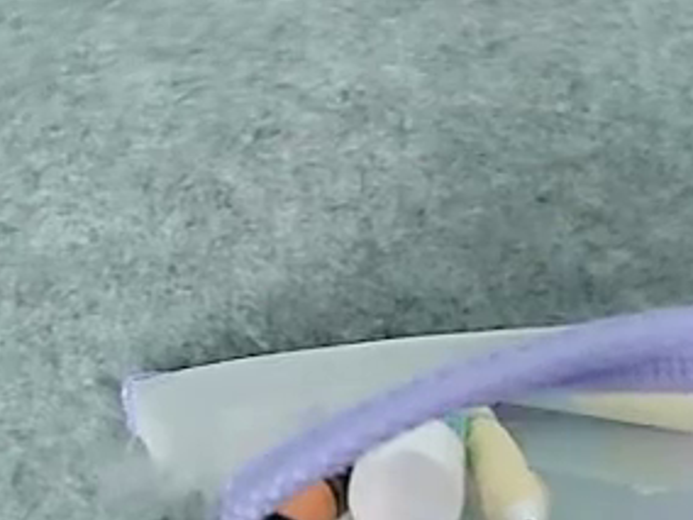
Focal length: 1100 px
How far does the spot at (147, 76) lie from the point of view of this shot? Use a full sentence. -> From the viewpoint of this photo, the spot at (147, 76) is 34.8 cm away.
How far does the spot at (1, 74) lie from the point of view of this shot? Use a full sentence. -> From the viewpoint of this photo, the spot at (1, 74) is 34.5 cm away.
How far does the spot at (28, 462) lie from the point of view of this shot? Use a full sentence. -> From the viewpoint of this photo, the spot at (28, 462) is 30.5 cm away.
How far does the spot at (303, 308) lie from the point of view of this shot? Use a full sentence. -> From the viewpoint of this photo, the spot at (303, 308) is 32.8 cm away.
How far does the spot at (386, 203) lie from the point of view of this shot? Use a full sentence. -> From the viewpoint of this photo, the spot at (386, 203) is 34.1 cm away.
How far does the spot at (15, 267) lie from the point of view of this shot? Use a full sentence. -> From the viewpoint of this photo, the spot at (15, 267) is 32.4 cm away.
